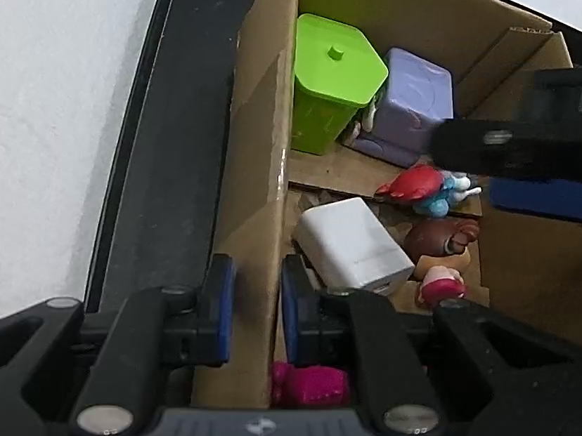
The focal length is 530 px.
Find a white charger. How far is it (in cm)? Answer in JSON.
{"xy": [344, 239], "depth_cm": 21.0}
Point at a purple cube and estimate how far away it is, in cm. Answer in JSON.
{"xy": [414, 100], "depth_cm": 23.1}
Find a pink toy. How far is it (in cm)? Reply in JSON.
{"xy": [441, 283], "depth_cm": 21.1}
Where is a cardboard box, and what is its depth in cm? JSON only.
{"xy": [547, 274], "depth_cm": 20.0}
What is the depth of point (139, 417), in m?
0.060
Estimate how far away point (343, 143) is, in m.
0.256
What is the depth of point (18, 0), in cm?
26.6
